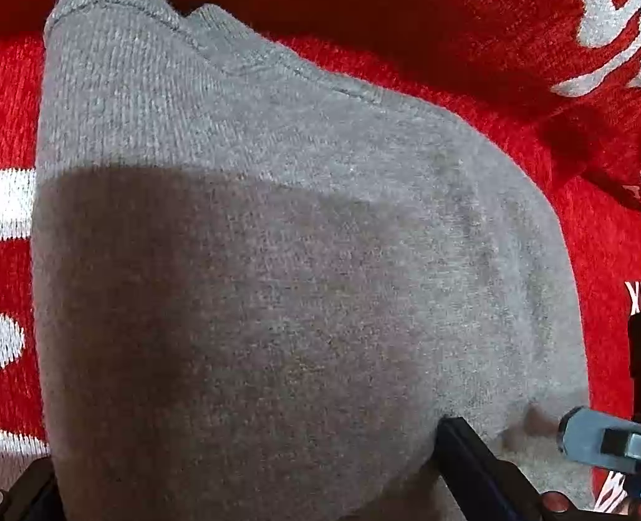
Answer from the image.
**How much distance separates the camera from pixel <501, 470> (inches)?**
approx. 3.2 in

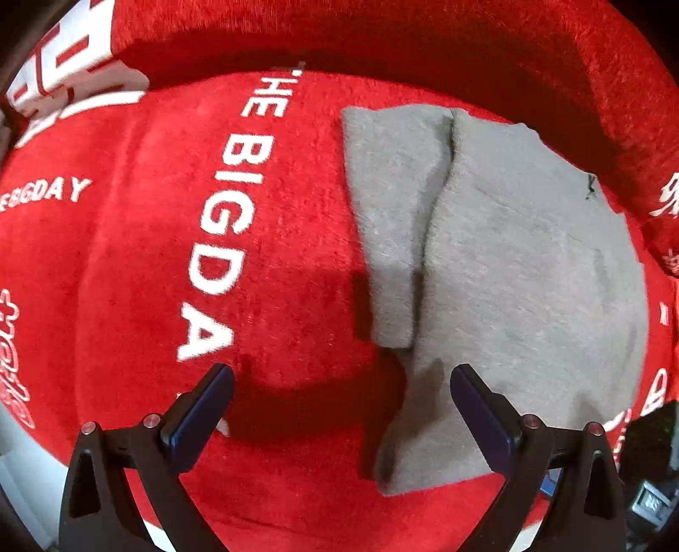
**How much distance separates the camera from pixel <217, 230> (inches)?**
approx. 5.3 in

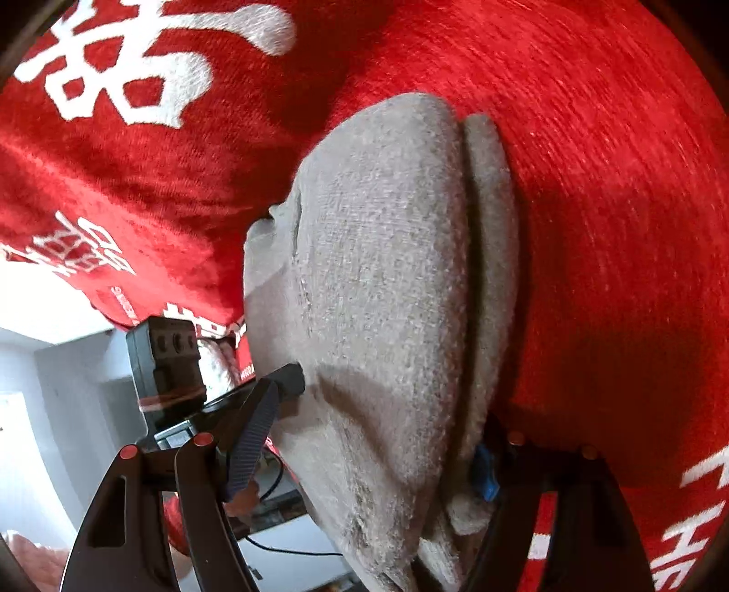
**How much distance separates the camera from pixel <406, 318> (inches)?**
approx. 3.2 in

